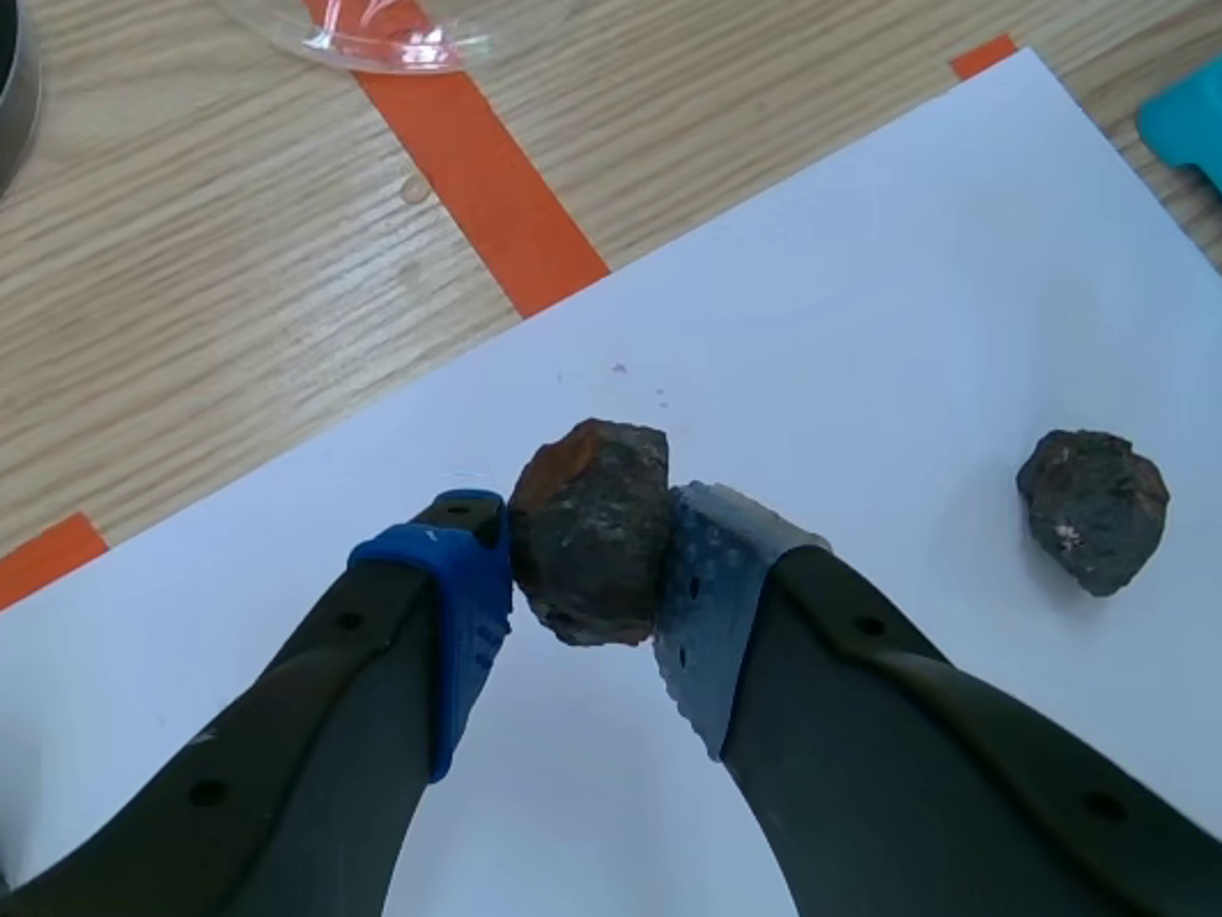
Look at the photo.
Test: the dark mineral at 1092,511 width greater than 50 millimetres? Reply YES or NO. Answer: NO
